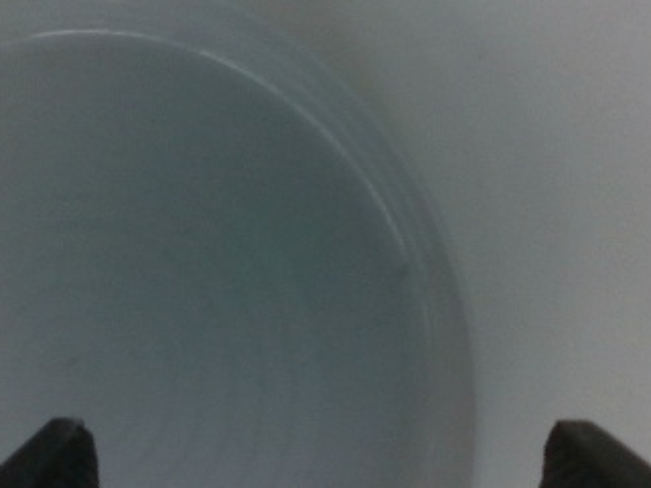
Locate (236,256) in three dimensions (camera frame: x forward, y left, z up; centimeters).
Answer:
(20.6, 2.0, -0.3)

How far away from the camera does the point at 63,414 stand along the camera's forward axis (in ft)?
0.698

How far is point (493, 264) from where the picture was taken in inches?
7.89

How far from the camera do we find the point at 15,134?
0.212 m

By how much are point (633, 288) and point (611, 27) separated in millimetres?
55

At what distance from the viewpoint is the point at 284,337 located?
0.673 ft

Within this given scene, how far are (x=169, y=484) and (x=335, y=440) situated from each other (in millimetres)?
41

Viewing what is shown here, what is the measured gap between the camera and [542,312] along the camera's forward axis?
0.200 m

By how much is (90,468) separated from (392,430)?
0.100 m

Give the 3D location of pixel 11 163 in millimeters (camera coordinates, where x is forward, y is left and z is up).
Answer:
(213, 75, 19)

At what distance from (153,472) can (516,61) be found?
0.402ft

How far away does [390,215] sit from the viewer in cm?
19.9

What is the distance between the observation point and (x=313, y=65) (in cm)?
20.3

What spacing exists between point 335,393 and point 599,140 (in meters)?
0.078

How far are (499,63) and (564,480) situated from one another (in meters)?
0.114

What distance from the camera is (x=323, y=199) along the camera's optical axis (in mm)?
202

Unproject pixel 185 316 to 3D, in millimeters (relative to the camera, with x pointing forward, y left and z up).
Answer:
(208, 32, -17)

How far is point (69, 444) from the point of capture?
104 mm
